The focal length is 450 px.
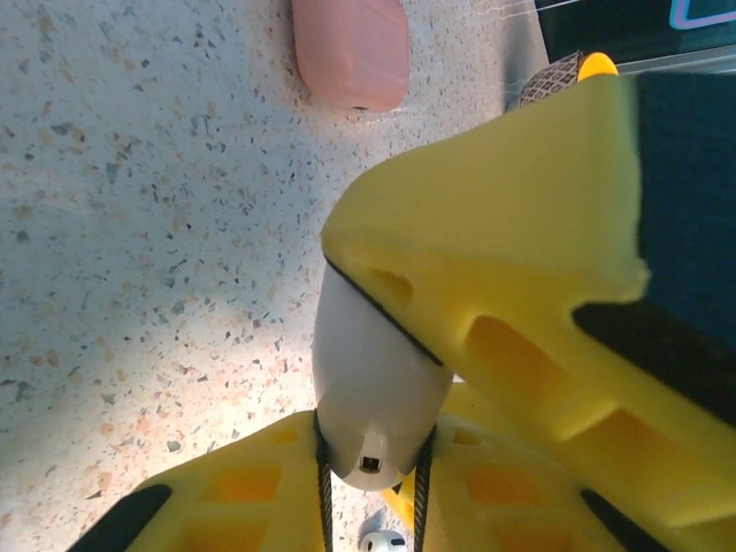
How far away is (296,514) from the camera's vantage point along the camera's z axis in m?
0.06

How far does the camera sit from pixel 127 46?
9.9cm

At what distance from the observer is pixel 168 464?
0.367 feet

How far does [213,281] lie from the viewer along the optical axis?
0.12 meters

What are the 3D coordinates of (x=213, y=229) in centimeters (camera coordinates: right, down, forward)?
(-4.2, -1.3, 12.2)

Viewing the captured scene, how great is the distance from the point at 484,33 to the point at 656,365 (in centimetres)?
37.2

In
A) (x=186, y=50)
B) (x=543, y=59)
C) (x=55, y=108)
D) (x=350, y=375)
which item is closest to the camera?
(x=350, y=375)

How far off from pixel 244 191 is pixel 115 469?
3.07 inches

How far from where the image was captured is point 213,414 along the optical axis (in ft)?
0.41

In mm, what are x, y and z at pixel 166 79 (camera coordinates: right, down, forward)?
(-49, -47, 108)

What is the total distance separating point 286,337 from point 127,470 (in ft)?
0.20

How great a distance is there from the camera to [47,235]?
0.09 metres

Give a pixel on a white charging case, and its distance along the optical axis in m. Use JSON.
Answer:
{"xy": [370, 368], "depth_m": 0.063}

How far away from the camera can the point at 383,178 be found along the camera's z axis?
0.06 m

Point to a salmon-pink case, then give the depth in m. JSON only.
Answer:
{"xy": [351, 52], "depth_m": 0.143}

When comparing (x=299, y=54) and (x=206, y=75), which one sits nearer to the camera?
(x=206, y=75)

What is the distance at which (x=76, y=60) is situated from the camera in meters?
0.09

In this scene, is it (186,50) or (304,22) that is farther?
(304,22)

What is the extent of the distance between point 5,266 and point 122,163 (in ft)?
0.10
